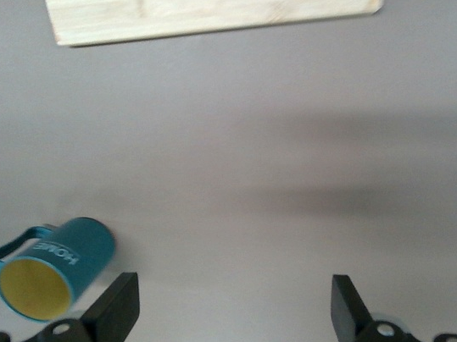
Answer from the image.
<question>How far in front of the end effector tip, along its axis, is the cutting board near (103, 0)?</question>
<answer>187 millimetres along the approach axis.</answer>
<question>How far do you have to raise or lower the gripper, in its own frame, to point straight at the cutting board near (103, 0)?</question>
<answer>Go 202 millimetres up.</answer>
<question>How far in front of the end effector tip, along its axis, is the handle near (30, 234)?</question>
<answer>243 millimetres along the approach axis.</answer>
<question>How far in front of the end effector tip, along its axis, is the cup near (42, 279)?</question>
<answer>205 millimetres along the approach axis.</answer>
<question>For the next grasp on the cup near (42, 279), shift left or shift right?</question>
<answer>Left, as far as I can tell.</answer>
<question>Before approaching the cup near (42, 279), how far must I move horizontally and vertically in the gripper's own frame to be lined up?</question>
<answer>Move 240 millimetres left and 101 millimetres down.</answer>
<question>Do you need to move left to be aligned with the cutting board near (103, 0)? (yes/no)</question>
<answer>Yes</answer>
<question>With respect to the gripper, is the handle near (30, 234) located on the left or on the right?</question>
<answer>Confirmed: left.</answer>
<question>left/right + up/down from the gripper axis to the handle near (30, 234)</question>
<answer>Go 278 millimetres left and 60 millimetres down.</answer>
